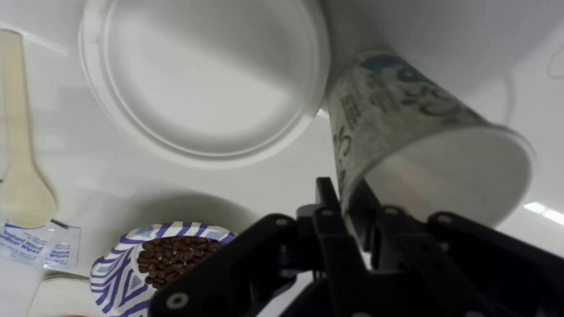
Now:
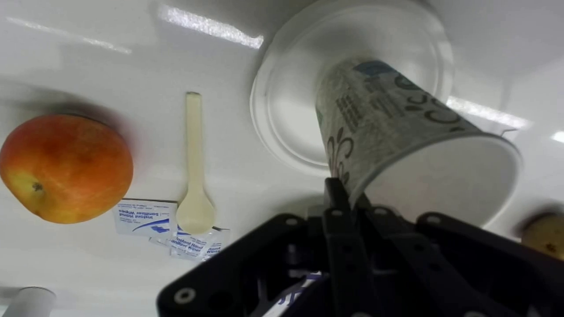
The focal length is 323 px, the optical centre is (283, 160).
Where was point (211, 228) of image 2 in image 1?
[51, 222]
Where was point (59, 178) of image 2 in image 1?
out of view
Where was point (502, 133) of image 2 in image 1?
hidden
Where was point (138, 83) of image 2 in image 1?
out of view
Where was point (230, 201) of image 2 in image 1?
[76, 189]
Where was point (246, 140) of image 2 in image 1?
[87, 106]
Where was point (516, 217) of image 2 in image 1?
hidden
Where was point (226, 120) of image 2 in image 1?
[56, 75]
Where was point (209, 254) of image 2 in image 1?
[54, 259]
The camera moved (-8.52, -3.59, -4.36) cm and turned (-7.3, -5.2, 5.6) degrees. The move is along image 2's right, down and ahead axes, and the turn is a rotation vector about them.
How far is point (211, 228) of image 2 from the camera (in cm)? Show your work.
Match in image 1: (51, 222)
Lens distortion: small
Without the rotation = (51, 222) rotated by (7.3, 5.2, -5.6) degrees = (101, 197)
Parallax in x = 101 - 211 = -110 px
Pixels from centre = 101 - 283 = -182 px
Depth = (focal length · move right - pixels from centre · move ahead) / parallax = (323 · (-8.52) - (-182) · (-4.36)) / (-110) = (-2751.96 - 793.52) / (-110) = -3545.48 / (-110) = 32.2 cm
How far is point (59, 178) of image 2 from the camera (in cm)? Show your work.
Match in image 1: out of view, so can't triangulate
Depth ≈ 19.8 cm
